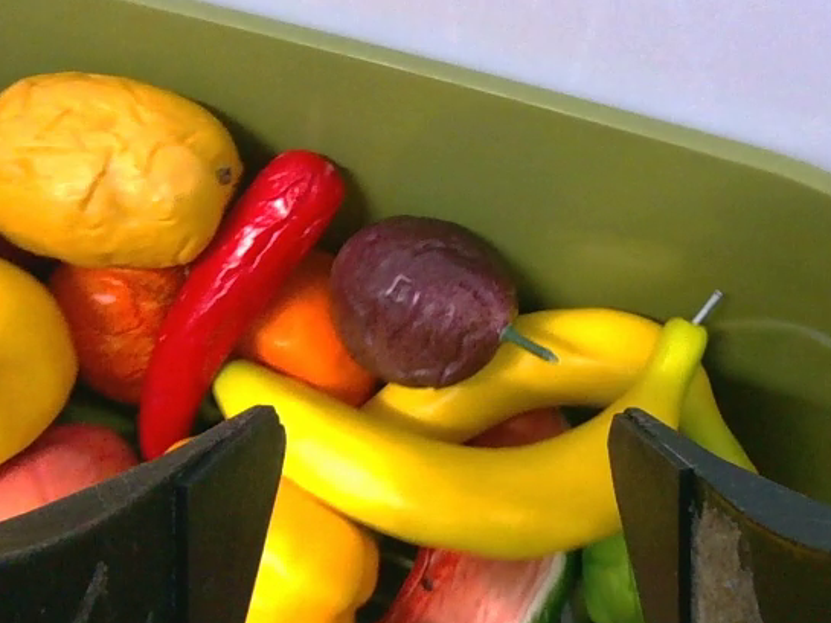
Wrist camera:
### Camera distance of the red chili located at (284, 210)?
206 mm

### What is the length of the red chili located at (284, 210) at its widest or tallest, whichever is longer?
113 mm

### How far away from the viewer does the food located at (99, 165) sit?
182 mm

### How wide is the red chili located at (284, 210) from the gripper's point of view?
25 mm

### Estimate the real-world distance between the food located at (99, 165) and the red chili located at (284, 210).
52 mm

